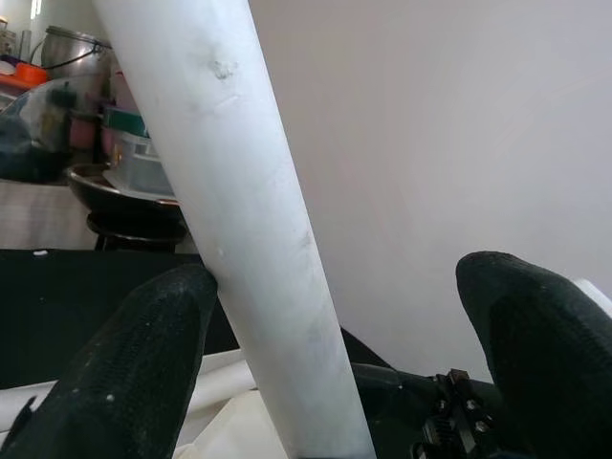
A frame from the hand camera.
**how about the surface at (25,126), is it farther than 300 centimetres from the camera
[A] No [B] Yes**
A

**Estimate the distance between the camera and the surface at (164,346).
[A] 13.5 centimetres [B] 6.8 centimetres [C] 3.4 centimetres [D] 1.7 centimetres**
B

**Estimate the distance between the camera and the surface at (589,216).
[A] 22.2 centimetres [B] 10.1 centimetres [C] 48.5 centimetres**
C

**Estimate how far from the lens the surface at (205,210) is.
[A] 38.2 centimetres [B] 8.5 centimetres [C] 4.0 centimetres [D] 18.0 centimetres**
B

